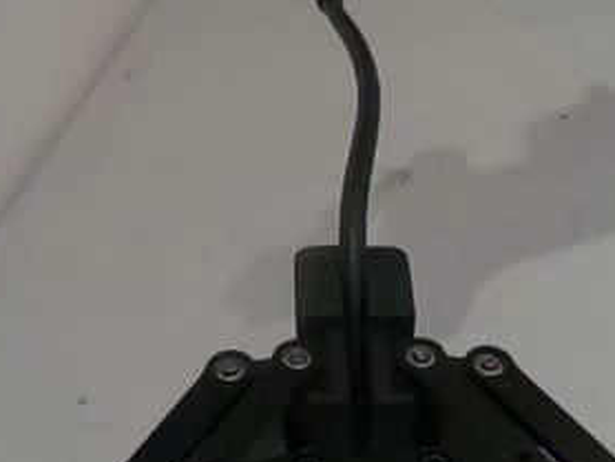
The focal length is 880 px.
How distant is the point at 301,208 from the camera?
1.456 ft

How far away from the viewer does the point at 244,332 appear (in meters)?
0.389

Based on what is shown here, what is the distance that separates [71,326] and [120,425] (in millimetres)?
85

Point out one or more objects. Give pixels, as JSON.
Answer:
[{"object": "cable", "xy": [363, 122]}]

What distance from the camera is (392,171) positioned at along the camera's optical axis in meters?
0.434

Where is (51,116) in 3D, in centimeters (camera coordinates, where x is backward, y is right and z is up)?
(-65.1, -19.0, 8.6)

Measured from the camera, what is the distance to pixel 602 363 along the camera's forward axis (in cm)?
31.1

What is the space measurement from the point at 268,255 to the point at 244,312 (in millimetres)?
38

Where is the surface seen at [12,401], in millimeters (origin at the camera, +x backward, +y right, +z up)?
(-419, -140, -80)

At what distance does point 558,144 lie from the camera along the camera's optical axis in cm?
40.4

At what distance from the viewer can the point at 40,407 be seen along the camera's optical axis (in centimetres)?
40.8

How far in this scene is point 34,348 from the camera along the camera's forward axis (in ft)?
1.455

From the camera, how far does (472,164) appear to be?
417mm
